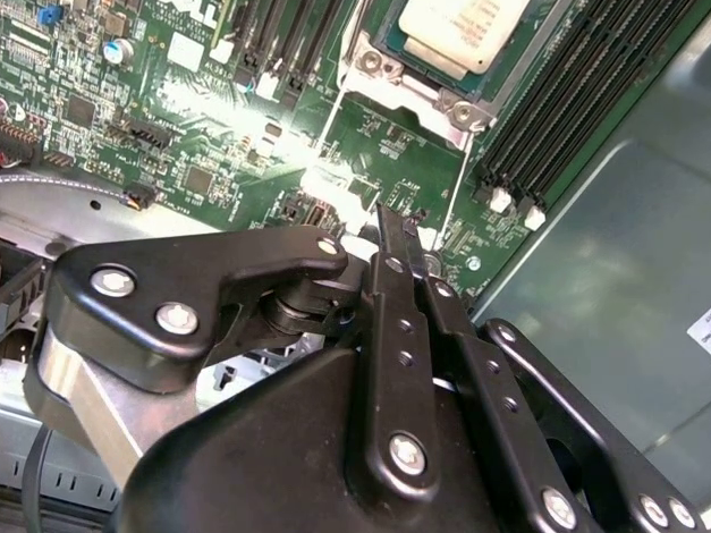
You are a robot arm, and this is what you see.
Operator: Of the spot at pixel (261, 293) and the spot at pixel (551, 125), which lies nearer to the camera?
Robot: the spot at pixel (261, 293)
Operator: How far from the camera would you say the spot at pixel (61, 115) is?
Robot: Approximately 20.2 cm.
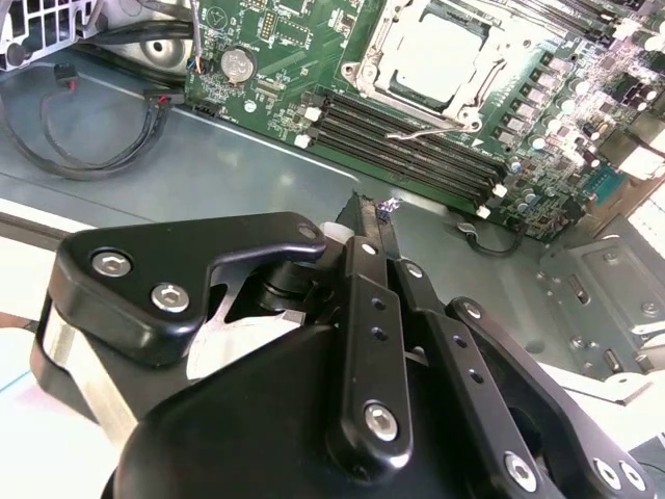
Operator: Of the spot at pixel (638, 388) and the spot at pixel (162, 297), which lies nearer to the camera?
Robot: the spot at pixel (162, 297)
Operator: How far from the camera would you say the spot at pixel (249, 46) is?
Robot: Approximately 25.5 cm.
